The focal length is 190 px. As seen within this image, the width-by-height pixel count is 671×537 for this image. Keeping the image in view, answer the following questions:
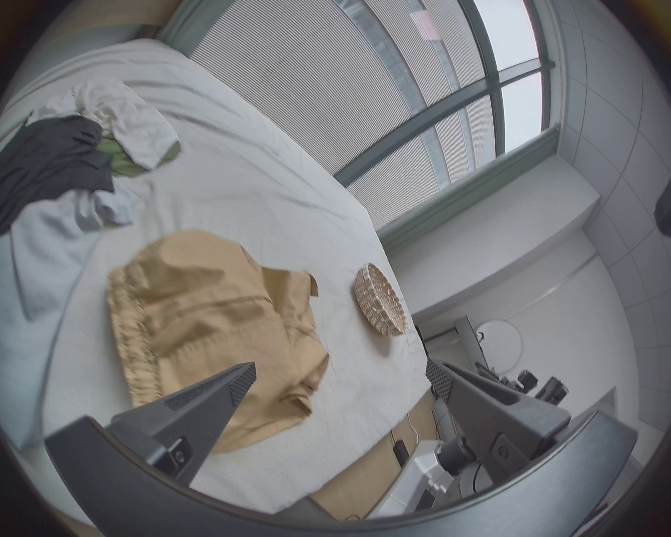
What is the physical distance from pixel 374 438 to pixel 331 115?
5.284 ft

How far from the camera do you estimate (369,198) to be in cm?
161.1

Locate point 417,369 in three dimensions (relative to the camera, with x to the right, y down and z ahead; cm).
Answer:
(37.4, 46.1, 73.5)

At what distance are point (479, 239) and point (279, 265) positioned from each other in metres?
2.037

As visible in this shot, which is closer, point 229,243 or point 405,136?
point 229,243

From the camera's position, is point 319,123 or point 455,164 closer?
point 319,123

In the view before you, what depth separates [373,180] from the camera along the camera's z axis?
4.752 feet

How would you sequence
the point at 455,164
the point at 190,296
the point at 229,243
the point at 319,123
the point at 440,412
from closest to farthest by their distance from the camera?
the point at 190,296
the point at 229,243
the point at 319,123
the point at 455,164
the point at 440,412

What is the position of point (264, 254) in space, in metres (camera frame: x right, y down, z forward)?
(-0.149, -0.029, 0.373)

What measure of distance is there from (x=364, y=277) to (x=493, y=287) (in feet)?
7.555

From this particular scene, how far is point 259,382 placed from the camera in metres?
0.140

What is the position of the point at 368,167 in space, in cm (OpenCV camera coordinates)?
(26.1, -78.9, 133.2)

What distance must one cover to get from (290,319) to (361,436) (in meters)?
0.325

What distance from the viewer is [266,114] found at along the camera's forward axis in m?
0.915

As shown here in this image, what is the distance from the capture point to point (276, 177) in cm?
56.6

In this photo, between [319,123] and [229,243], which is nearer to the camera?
[229,243]

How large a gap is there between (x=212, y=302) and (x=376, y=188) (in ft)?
5.366

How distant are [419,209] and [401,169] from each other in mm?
466

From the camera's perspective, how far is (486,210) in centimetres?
161.3

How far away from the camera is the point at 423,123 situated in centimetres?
107.4

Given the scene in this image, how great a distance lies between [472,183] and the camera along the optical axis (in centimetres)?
147.0

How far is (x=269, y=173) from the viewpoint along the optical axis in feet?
1.801

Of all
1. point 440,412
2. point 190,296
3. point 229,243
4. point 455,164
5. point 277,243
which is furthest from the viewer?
point 440,412
